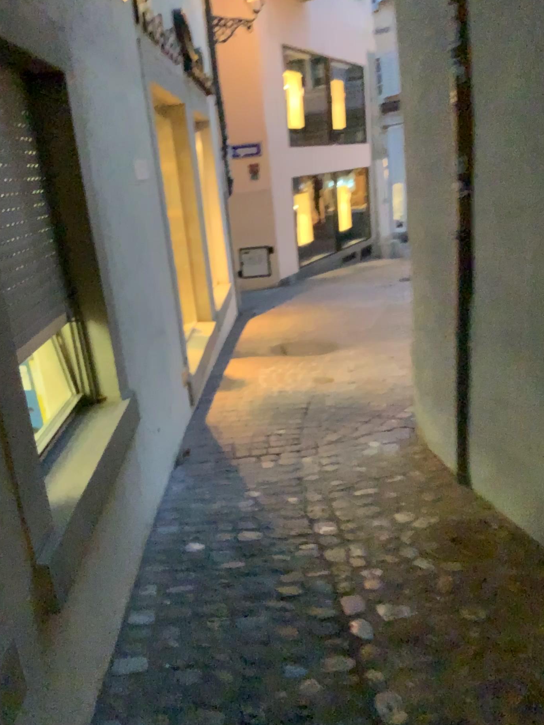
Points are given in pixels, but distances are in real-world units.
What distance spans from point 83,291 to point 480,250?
151 centimetres

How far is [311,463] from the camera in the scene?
3.37 m

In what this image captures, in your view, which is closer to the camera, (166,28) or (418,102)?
(418,102)

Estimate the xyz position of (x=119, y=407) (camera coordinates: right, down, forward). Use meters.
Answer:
(-0.56, 0.17, 2.32)

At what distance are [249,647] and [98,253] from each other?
4.79 ft

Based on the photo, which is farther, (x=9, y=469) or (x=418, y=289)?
(x=418, y=289)

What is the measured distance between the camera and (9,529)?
1.29 meters

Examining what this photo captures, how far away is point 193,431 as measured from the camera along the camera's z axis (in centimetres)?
404

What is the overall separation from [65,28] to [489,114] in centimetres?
147

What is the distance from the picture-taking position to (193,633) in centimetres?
204

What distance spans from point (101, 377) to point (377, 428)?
1915 mm

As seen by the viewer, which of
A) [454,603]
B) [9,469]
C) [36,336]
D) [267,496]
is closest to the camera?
[9,469]

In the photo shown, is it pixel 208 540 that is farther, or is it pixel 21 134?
pixel 208 540

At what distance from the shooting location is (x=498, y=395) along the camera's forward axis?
97.6 inches

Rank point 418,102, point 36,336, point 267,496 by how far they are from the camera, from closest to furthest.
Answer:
point 36,336 → point 418,102 → point 267,496

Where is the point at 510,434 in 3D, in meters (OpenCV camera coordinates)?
(0.91, 0.27, 2.42)

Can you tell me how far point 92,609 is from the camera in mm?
1785

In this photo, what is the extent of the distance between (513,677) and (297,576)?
2.73 feet

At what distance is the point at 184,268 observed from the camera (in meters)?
4.85

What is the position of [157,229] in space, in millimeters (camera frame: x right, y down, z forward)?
(-674, -783, 3719)

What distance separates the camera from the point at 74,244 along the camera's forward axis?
223 centimetres

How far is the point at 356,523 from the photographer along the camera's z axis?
106 inches

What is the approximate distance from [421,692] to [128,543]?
3.65 ft
